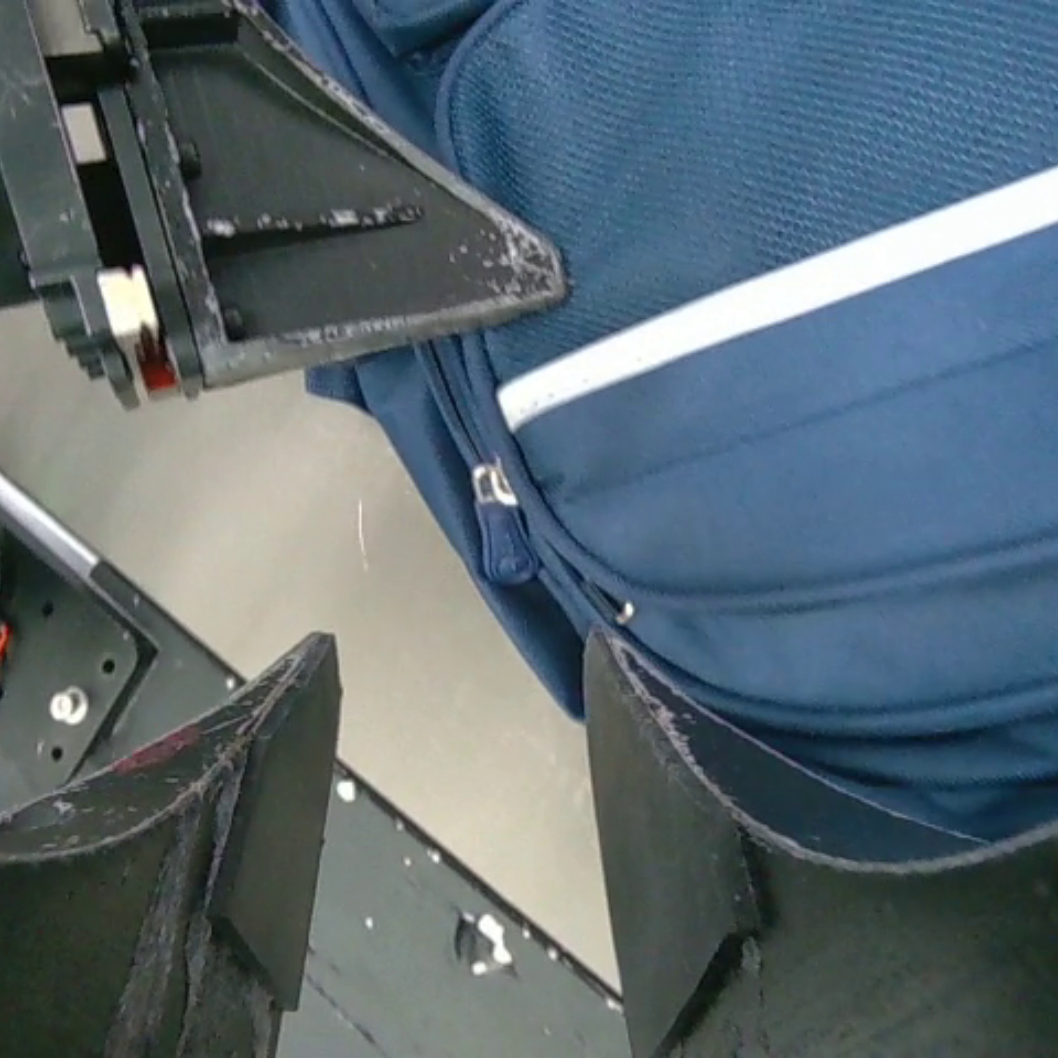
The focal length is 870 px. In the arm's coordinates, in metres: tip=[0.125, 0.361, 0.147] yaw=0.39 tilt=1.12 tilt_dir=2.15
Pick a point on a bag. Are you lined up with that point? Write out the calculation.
Bag: at (869, 490)
Going straight down, the gripper lands at: (569, 672)
Offset right in the picture ≈ 0.068 m
Offset up in the picture ≈ 0.032 m
Picture right, in the arm's axes = (cos(yaw), sin(yaw)) = (cos(0.39), sin(0.39)) = (0.925, 0.380)
Picture up, in the arm's axes = (-sin(yaw), cos(yaw)) = (-0.380, 0.925)
Move = offset right * picture right + offset up * picture up = 0.068 * (0.925, 0.380) + 0.032 * (-0.380, 0.925) = (0.051, 0.055) m
New position = tip + move = (0.125, 0.361) + (0.051, 0.055) = (0.176, 0.416) m
Distance to move = sqrt(0.051^2 + 0.055^2) = 0.075 m
Lined up (within 0.02 m)? 0.075 >= 0.02, so no
